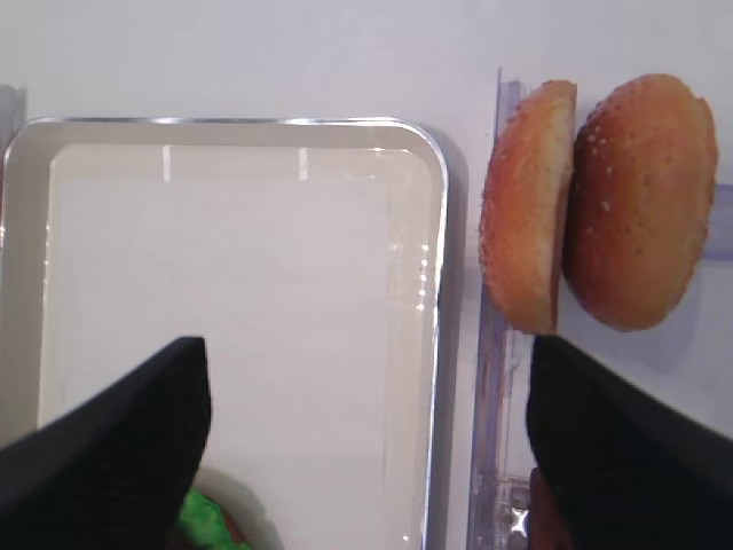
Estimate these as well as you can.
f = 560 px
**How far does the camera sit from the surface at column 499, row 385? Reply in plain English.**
About 0.276 metres from the camera.

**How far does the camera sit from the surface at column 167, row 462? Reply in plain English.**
About 0.099 metres from the camera.

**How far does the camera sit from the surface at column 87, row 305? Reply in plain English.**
About 0.328 metres from the camera.

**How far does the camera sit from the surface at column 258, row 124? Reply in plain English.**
About 0.283 metres from the camera.

